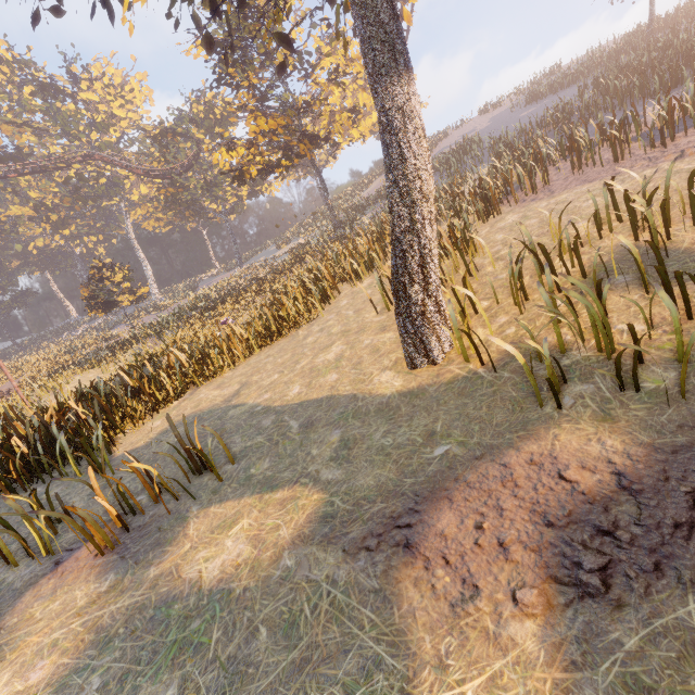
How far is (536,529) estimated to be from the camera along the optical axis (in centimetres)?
279

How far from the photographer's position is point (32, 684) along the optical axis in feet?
10.5

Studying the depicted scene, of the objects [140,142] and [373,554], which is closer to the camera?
[373,554]

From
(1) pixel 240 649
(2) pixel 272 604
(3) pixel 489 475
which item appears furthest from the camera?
(3) pixel 489 475

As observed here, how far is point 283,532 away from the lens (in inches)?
152

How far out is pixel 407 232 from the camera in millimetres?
5090

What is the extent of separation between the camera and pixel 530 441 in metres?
3.58

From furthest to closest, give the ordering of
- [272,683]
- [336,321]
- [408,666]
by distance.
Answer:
[336,321] > [272,683] > [408,666]

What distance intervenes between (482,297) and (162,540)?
6.74 m

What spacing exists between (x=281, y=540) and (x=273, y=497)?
782 mm

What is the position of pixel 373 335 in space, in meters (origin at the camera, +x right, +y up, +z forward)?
(0.59, 0.29, 8.05)

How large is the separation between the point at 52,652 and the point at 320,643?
2.97 meters

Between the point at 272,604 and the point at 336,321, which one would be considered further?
the point at 336,321

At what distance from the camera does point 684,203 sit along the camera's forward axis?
5773 mm

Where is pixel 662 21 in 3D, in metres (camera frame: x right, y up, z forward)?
(31.23, 32.31, 34.41)

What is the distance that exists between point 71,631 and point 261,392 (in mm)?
4895

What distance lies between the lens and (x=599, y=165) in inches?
431

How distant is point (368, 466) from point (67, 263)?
8481 cm

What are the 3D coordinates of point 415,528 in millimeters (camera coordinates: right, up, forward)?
(636, -1693, 3254)

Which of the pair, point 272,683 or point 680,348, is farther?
point 680,348

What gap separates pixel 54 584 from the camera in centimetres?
441

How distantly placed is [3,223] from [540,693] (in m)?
69.6

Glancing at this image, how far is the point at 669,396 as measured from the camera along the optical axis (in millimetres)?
3285
